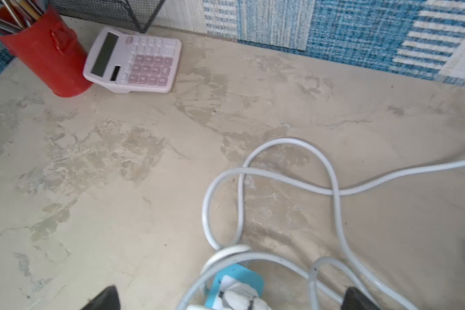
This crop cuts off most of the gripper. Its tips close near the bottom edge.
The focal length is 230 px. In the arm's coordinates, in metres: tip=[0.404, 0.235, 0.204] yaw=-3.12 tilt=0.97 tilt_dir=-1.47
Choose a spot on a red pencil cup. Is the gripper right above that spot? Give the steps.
Red pencil cup: at (48, 47)
Going straight down, the gripper lands at: (248, 307)
Offset right in the image ~ -0.297 m
Offset up in the image ~ 0.323 m
Image right, in the arm's axes = (cos(yaw), sin(yaw)) = (cos(-3.12), sin(-3.12)) = (-1.000, -0.022)
Image up, in the arm's axes = (-sin(yaw), cos(yaw)) = (0.022, -1.000)
Move = offset right * image right + offset up * image up = -0.297 * (-1.000, -0.022) + 0.323 * (0.022, -1.000) = (0.304, -0.316) m
Target = tip + move = (0.404, 0.235) + (0.304, -0.316) = (0.708, -0.081) m
Distance to move = sqrt(0.304**2 + (-0.316)**2) = 0.438 m
Lined up (within 0.02 m)? 0.438 >= 0.02, so no
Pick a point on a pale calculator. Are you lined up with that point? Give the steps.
Pale calculator: at (130, 62)
Going straight down, the gripper lands at: (248, 307)
Offset right in the image ~ -0.202 m
Offset up in the image ~ 0.356 m
Image right, in the arm's axes = (cos(yaw), sin(yaw)) = (cos(-3.12), sin(-3.12)) = (-1.000, -0.022)
Image up, in the arm's axes = (-sin(yaw), cos(yaw)) = (0.022, -1.000)
Move = offset right * image right + offset up * image up = -0.202 * (-1.000, -0.022) + 0.356 * (0.022, -1.000) = (0.210, -0.352) m
Target = tip + move = (0.404, 0.235) + (0.210, -0.352) = (0.614, -0.117) m
Distance to move = sqrt(0.210**2 + (-0.352)**2) = 0.410 m
Lined up (within 0.02 m)? 0.410 >= 0.02, so no
